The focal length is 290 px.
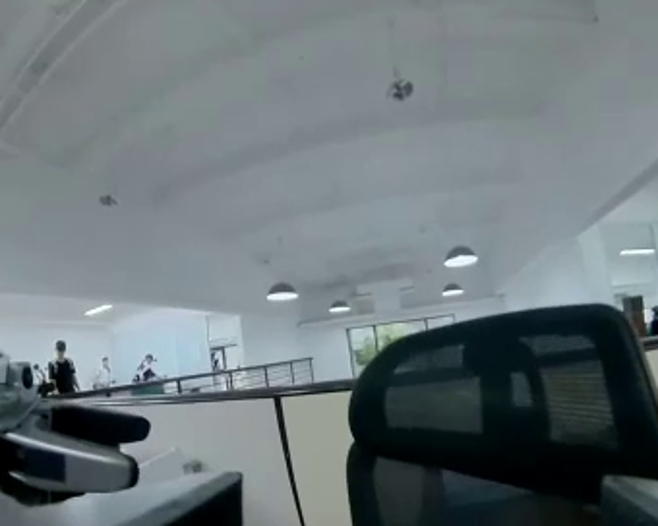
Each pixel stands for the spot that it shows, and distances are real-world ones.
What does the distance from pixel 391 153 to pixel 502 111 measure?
144.9cm

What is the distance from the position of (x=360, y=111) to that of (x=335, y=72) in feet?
1.85

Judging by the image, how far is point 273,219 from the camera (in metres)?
5.23

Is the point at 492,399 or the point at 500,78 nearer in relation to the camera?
the point at 492,399

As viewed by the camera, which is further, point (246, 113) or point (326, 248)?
point (326, 248)

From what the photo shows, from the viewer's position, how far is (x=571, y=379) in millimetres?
152

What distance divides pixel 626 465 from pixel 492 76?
3.44 meters

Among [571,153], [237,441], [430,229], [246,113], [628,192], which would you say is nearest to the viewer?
[237,441]

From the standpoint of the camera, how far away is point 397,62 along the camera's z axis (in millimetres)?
2524

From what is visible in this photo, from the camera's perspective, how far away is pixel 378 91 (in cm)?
286.8

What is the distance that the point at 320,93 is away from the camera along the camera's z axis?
2920 mm

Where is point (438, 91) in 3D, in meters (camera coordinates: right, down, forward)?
(1.012, -1.824, 2.802)

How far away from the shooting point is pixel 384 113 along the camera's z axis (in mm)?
3147

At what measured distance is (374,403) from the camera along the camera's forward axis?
0.33 meters

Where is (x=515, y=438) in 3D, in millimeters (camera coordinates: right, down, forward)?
(154, 147, 184)

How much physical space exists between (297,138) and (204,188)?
1.61 meters

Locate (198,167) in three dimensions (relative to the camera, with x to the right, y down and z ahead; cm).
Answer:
(-168.2, -124.1, 385.5)

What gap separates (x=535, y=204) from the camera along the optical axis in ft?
11.60

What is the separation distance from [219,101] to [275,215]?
234.4cm

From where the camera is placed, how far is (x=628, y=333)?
0.12 metres

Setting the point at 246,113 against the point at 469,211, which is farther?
the point at 469,211

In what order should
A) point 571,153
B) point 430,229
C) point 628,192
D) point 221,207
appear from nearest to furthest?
point 628,192
point 571,153
point 221,207
point 430,229

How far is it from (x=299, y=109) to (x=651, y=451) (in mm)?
3519
